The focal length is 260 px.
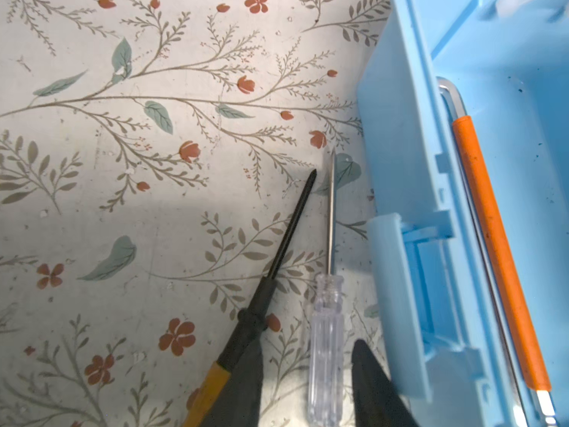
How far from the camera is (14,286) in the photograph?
136 millimetres

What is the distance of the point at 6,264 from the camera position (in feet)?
0.45

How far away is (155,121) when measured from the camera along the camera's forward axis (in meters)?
0.16

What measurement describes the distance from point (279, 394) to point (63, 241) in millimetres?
132

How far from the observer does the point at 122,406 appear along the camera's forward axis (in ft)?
0.42

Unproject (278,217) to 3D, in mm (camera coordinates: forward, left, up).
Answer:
(151, 3, -2)

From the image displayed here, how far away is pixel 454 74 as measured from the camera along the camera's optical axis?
0.557 feet

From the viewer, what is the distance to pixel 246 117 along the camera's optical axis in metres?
0.16

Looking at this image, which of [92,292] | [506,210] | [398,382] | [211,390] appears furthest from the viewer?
[506,210]

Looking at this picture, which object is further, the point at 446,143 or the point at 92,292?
the point at 92,292

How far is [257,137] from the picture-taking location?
6.24 inches

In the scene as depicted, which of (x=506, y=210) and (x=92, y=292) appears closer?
(x=92, y=292)

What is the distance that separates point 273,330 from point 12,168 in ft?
0.52

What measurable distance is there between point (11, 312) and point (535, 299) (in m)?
0.29

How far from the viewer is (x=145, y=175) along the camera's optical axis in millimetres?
150

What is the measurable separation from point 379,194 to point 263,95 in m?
0.09

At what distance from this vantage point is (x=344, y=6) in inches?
7.16

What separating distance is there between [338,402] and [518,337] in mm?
112

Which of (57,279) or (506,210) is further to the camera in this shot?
(506,210)

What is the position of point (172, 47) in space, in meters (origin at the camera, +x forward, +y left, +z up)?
(0.166, 0.069, 0.097)

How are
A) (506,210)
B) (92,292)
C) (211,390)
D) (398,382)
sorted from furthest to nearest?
1. (506,210)
2. (92,292)
3. (211,390)
4. (398,382)

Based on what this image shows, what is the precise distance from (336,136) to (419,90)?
0.07 metres

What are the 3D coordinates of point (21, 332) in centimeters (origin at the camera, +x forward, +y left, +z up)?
(13.2, 12.3, -5.2)
